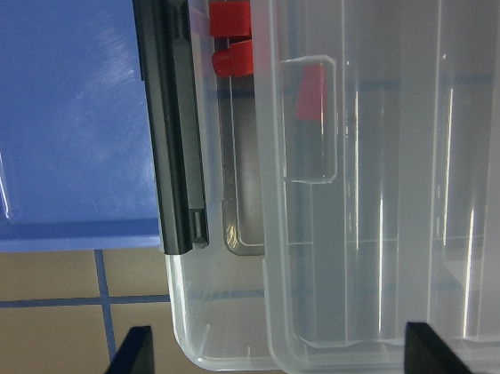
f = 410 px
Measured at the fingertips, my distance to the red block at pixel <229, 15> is 12.3 inches.
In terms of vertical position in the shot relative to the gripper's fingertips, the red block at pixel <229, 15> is further up.
